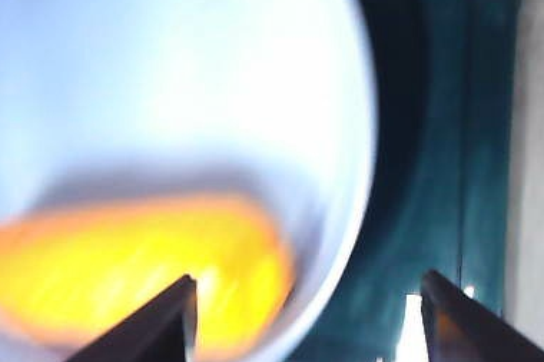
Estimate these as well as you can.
which direction should the robot hand go, and how much, to face the plate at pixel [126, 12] straight on
In mm, please.
left 69 millimetres, then up 28 millimetres
Distance from the end of the fingers to the corn, please. In mm, please.
96 millimetres
how much further does the gripper need to advance to be level with the plate
In mm, please.
140 millimetres
